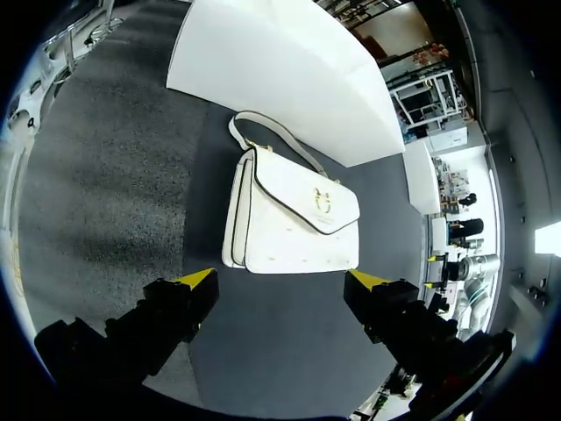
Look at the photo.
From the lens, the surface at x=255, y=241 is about 167 mm away.
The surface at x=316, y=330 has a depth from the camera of 288 mm.
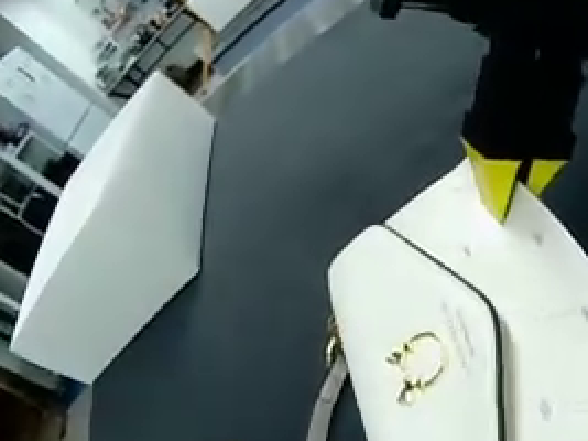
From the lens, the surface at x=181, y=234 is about 562 mm away.
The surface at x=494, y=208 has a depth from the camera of 210 mm.
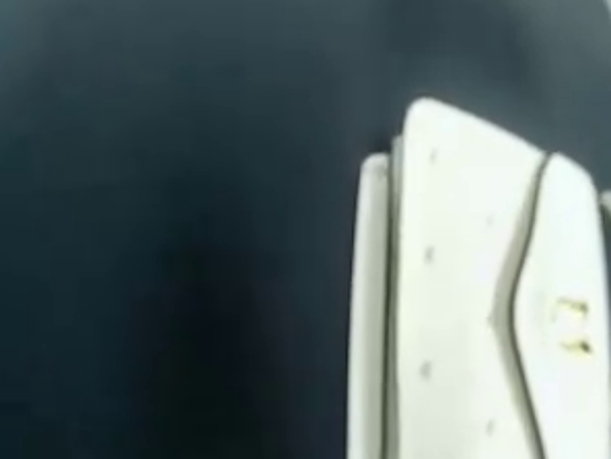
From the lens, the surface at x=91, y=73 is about 243 mm away.
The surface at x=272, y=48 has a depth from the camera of 270 mm.
